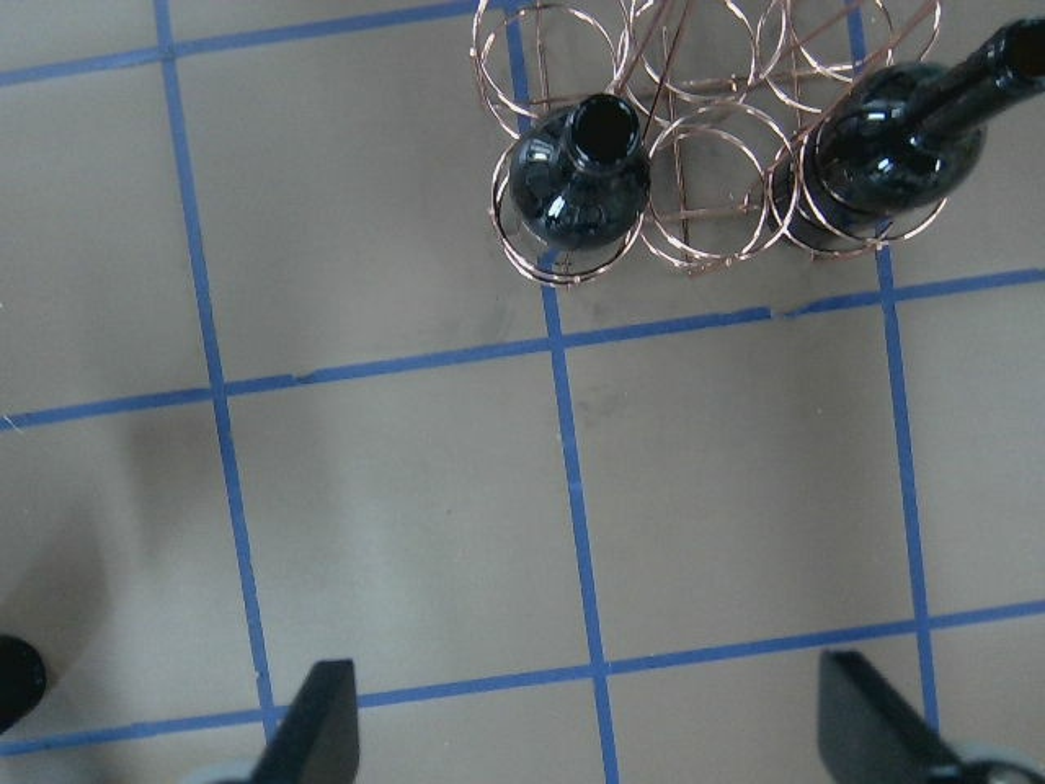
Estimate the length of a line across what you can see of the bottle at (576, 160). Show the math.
Actual size: about 6.7 cm
Endpoints: (555, 111), (611, 242)
Apparent size = sqrt((611 - 555)^2 + (242 - 111)^2) = 142 px
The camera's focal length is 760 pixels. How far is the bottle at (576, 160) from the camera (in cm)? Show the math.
Distance from the camera = focal length * actual size / apparent size = 760 * 6.7 / 142 = 35.9 cm
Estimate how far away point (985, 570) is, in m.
0.551
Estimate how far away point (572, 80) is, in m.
0.529
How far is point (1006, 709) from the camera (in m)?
0.557
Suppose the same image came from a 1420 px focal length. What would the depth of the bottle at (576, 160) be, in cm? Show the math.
Distance from the camera = focal length * actual size / apparent size = 1420 * 6.7 / 142 = 67.0 cm
